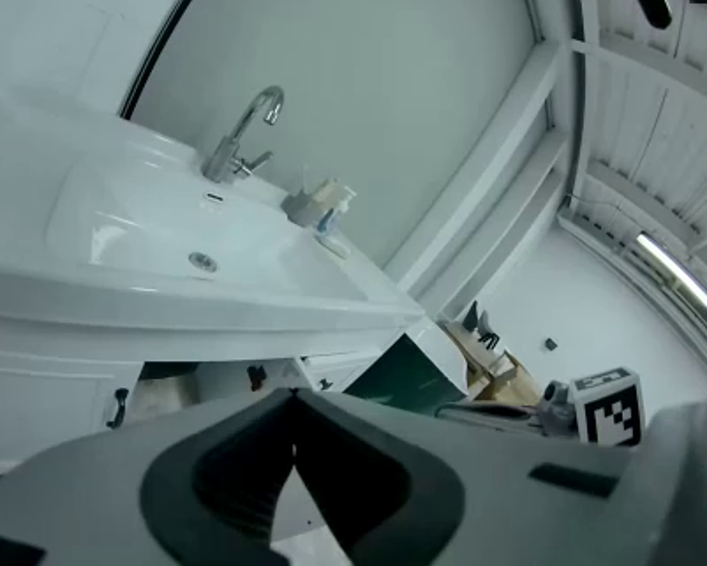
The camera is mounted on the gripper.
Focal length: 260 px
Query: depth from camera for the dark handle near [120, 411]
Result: 0.264 m.
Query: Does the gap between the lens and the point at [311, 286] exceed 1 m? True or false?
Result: False
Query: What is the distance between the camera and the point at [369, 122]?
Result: It's roughly 0.971 m from the lens.
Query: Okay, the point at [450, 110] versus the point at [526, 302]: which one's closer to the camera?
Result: Going with the point at [450, 110].
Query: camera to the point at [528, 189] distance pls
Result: I'd say 2.332 m.
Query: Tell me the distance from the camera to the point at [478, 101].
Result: Approximately 1.329 m.
